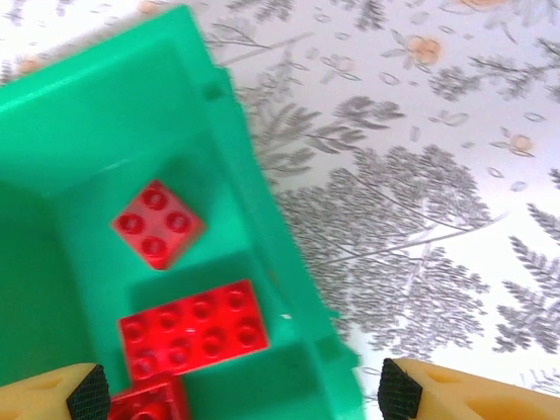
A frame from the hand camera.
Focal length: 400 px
(1) What side-to-side motion aligns the claw with the green bin at (4,241)?
Solution: left: 0.097 m
(2) How far forward of the tool tip is the green bin at (4,241), along the tool axis?
Solution: approximately 0.075 m
